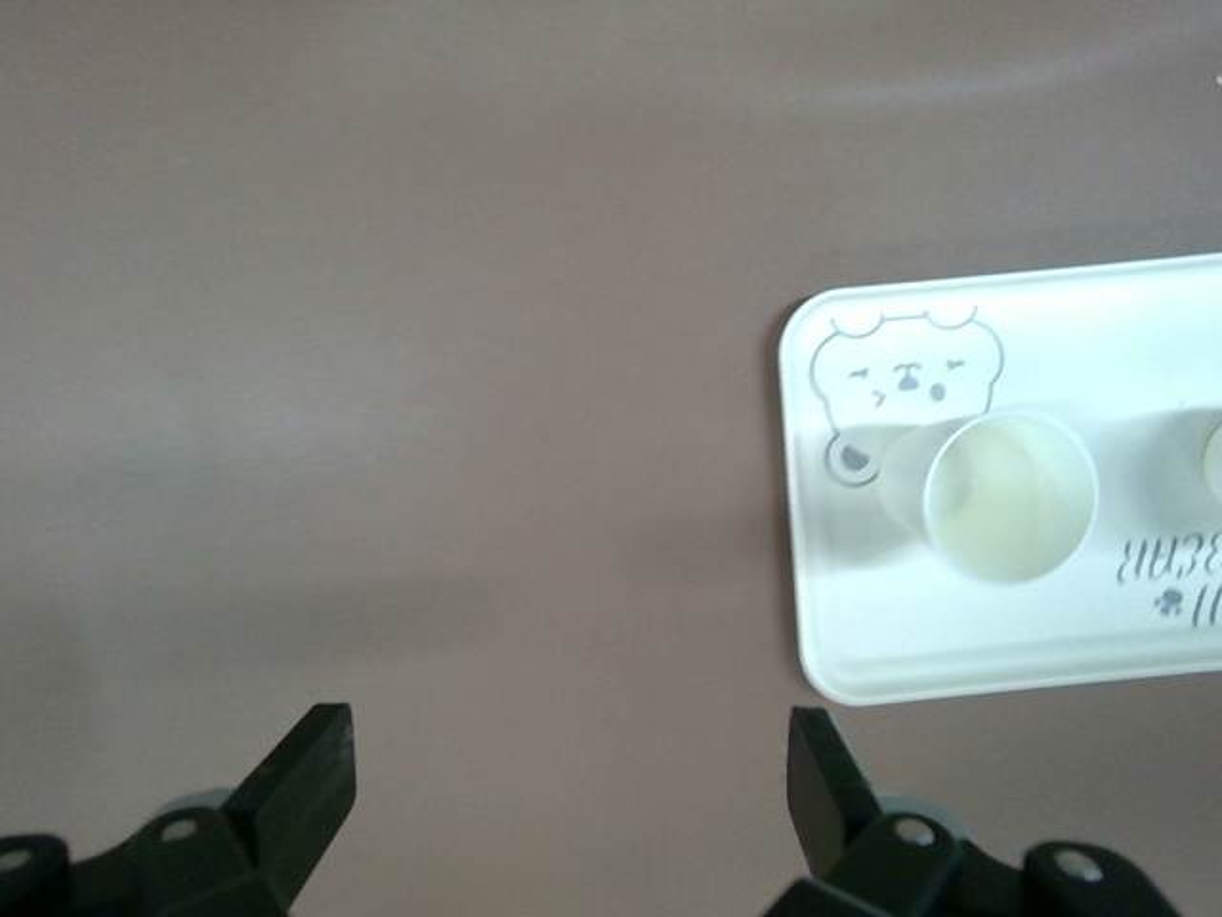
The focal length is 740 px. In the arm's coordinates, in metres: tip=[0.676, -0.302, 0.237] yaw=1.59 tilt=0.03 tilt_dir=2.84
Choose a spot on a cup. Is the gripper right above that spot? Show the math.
Cup: pixel (999, 488)
Spot straight below the gripper: (595, 554)
Gap right in the picture ~ 0.216 m
Gap up in the picture ~ 0.033 m
Picture right, in the arm's axes = (cos(yaw), sin(yaw)) = (cos(1.59), sin(1.59)) = (-0.019, 1.000)
Picture up, in the arm's axes = (-sin(yaw), cos(yaw)) = (-1.000, -0.019)
Move = gap right * picture right + gap up * picture up = 0.216 * (-0.019, 1.000) + 0.033 * (-1.000, -0.019) = (-0.037, 0.215) m
New position = tip + move = (0.676, -0.302) + (-0.037, 0.215) = (0.639, -0.087) m
Distance to move = sqrt((-0.037)**2 + 0.215**2) = 0.218 m
Lined up (within 0.02 m)? 0.218 >= 0.02, so no
